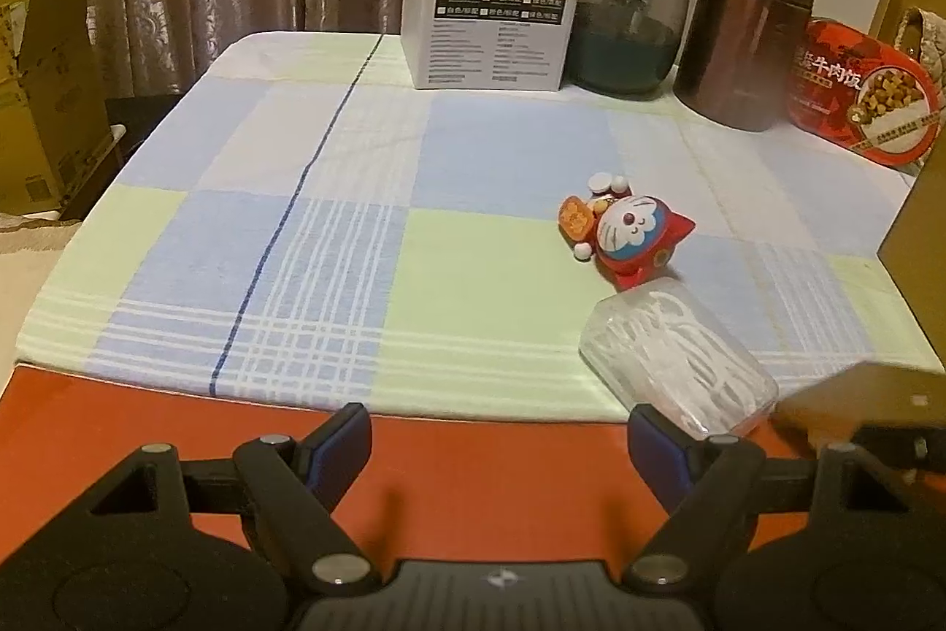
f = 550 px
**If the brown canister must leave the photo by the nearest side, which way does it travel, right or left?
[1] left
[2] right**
2

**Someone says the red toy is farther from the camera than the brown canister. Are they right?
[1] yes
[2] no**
2

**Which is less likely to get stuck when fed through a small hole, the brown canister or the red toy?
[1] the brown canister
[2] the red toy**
2

